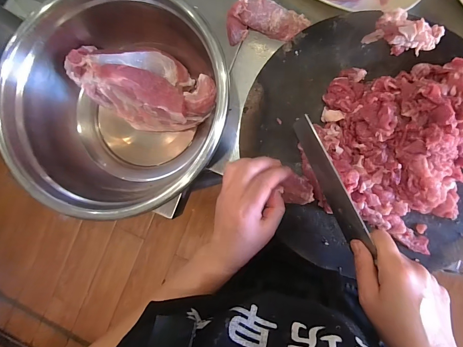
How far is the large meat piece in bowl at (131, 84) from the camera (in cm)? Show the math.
Edge pixels: (71, 50), (207, 118)
Real span ≈ 21.3 cm
Span in the image = √((207 - 71)² + (118 - 50)²) = 152 px
Focal length ≈ 280 px
Depth = focal length · real span / span in the image = 280 · 21.3 / 152 = 39.2 cm
